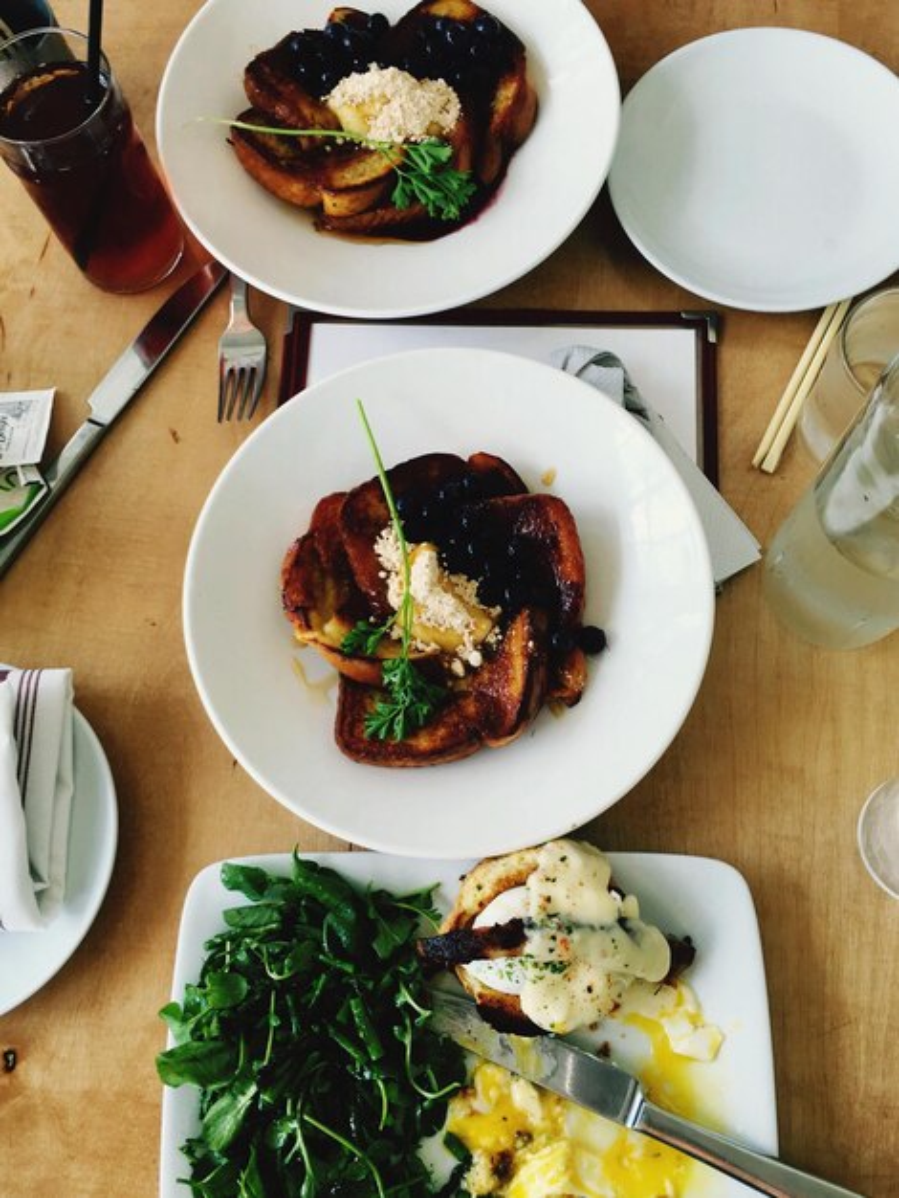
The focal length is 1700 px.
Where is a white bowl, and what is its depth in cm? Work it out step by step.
Location: (620, 599)
Endpoints: (184, 622), (708, 580)
Span in the image = √((708 - 184)² + (622 - 580)²) = 526 px
Actual span ≈ 24.4 cm
Distance from the camera = focal length × actual span / span in the image = 1700 × 24.4 / 526 = 78.9 cm
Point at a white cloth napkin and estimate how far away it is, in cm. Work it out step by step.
Location: (701, 488)
Endpoints: (580, 345), (750, 565)
Span in the image = √((750 - 580)² + (565 - 345)²) = 278 px
Actual span ≈ 13.8 cm
Distance from the camera = focal length × actual span / span in the image = 1700 × 13.8 / 278 = 84.4 cm
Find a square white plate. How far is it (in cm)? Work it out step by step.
Location: (660, 900)
Endpoints: (178, 957), (764, 986)
Span in the image = √((764 - 178)² + (986 - 957)²) = 587 px
Actual span ≈ 26.7 cm
Distance from the camera = focal length × actual span / span in the image = 1700 × 26.7 / 587 = 77.3 cm
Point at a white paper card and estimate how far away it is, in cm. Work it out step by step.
Location: (635, 347)
Endpoints: (314, 332), (697, 377)
Span in the image = √((697 - 314)² + (377 - 332)²) = 386 px
Actual span ≈ 20.2 cm
Distance from the camera = focal length × actual span / span in the image = 1700 × 20.2 / 386 = 89.0 cm
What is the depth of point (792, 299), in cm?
86.9
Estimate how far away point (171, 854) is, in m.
0.820
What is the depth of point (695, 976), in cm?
77.2
